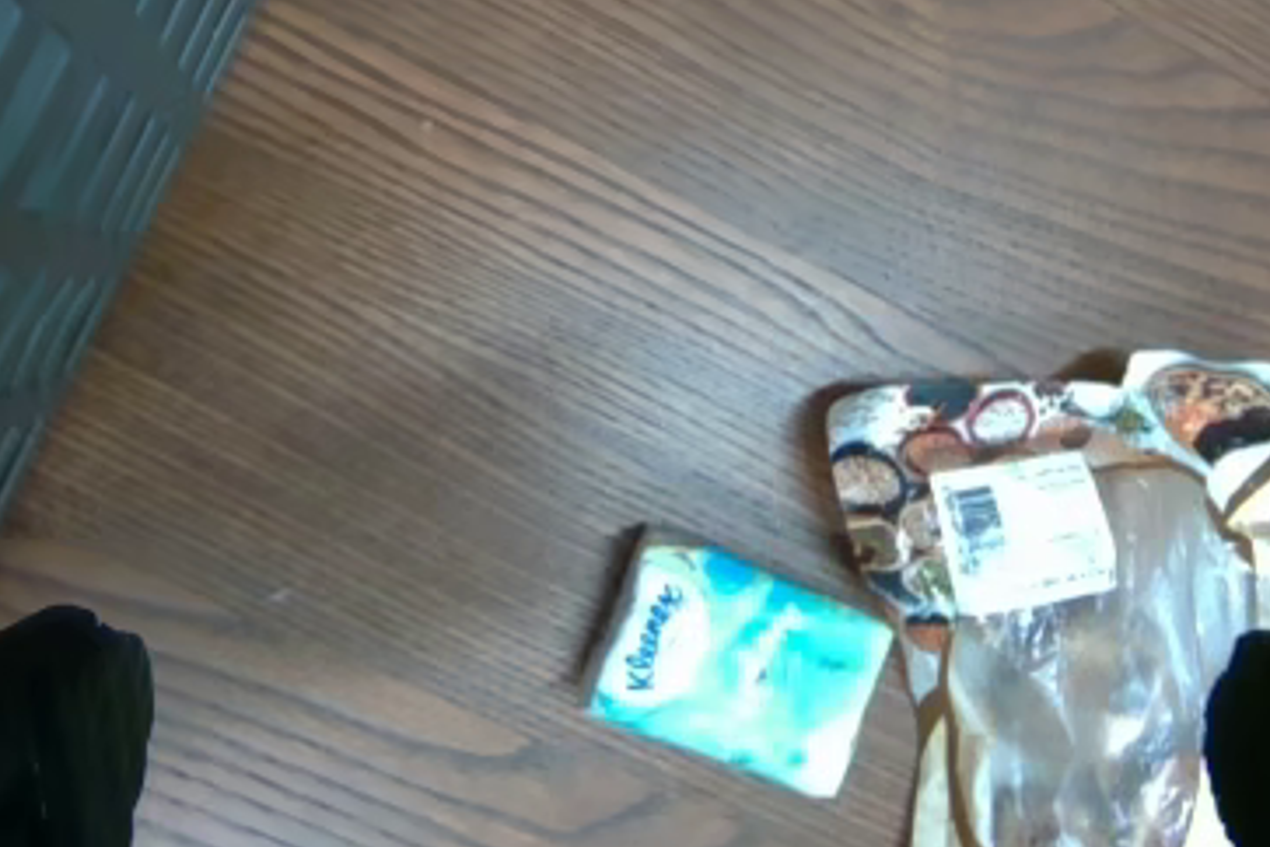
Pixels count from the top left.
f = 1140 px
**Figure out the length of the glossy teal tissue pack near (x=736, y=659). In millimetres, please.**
About 75 mm, I think.

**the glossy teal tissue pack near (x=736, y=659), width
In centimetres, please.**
I'd estimate 5.1 cm.

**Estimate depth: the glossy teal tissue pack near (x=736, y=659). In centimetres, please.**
Around 31.0 cm.

